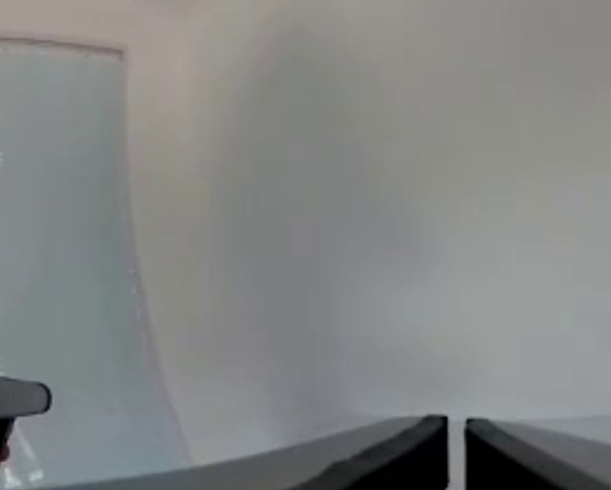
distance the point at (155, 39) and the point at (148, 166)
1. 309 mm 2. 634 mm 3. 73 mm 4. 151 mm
2
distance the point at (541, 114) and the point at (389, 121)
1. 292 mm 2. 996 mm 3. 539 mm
1
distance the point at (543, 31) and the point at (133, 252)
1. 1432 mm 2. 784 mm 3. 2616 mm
1
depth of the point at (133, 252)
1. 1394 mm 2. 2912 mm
1
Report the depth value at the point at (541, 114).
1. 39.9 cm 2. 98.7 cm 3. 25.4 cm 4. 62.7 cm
1
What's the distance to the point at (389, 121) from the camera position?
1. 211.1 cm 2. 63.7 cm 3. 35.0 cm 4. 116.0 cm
2
